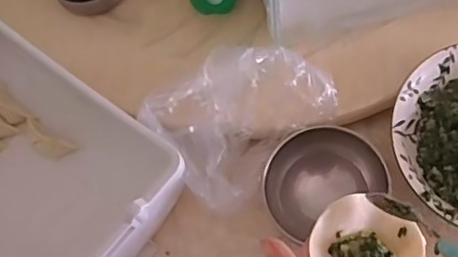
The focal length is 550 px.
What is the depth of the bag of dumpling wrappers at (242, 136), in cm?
56.8
